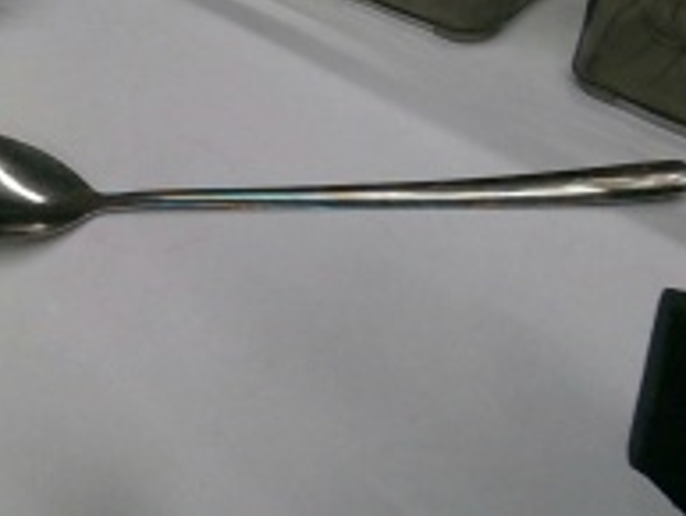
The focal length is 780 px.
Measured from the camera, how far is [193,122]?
0.661 ft

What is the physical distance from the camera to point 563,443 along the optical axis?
0.144 meters

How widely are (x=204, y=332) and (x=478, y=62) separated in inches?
4.23

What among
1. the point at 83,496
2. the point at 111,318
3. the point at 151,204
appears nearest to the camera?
the point at 83,496

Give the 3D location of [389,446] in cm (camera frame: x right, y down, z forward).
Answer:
(0.8, 3.4, 14.3)

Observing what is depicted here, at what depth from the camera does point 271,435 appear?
0.144m

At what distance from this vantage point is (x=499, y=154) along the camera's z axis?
7.54 inches

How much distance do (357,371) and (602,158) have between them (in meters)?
0.080

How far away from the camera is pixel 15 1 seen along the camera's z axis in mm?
245

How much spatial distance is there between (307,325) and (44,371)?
5.5 centimetres

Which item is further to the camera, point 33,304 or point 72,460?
point 33,304

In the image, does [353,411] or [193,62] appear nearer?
[353,411]

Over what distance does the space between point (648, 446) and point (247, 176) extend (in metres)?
0.119

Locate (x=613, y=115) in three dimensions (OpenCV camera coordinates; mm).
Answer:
(62, -34, 199)

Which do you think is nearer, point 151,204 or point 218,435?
point 218,435

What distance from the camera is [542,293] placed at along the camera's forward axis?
16.5cm

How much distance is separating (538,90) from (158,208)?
9.9 cm

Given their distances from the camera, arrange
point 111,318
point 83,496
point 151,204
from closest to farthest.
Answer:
1. point 83,496
2. point 111,318
3. point 151,204

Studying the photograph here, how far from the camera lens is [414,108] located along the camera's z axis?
0.666ft

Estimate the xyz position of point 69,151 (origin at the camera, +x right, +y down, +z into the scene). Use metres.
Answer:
(-0.072, -0.028, 0.196)

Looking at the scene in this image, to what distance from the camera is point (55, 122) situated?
203 millimetres

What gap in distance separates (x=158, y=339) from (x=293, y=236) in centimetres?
3.9

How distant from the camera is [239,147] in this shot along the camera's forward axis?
195 millimetres
